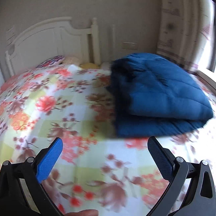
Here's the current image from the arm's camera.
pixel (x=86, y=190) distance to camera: 12.2 cm
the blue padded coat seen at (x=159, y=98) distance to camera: 14.4 cm
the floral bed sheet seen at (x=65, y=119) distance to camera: 24.0 cm
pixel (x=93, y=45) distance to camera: 95.8 cm
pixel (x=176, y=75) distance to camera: 18.6 cm
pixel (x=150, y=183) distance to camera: 12.6 cm
